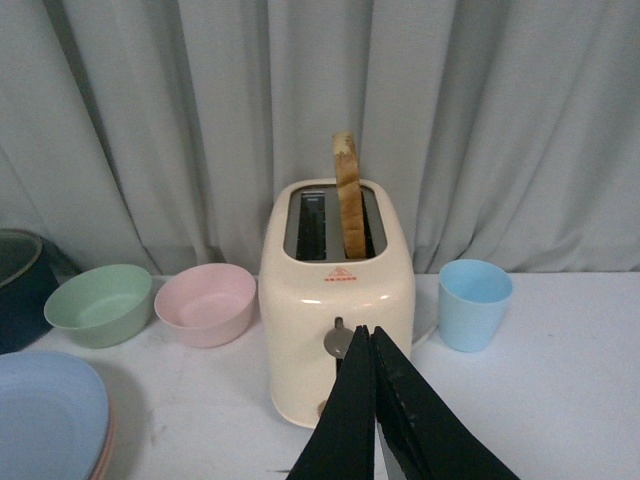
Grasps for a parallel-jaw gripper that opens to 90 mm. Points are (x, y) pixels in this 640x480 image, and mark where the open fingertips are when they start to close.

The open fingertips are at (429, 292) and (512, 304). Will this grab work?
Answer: Yes

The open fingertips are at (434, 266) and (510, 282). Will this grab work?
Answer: No

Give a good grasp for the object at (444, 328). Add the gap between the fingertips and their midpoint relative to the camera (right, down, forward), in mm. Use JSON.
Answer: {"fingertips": [[428, 291], [513, 302]], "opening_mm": 89, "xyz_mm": [163, 57, 432]}

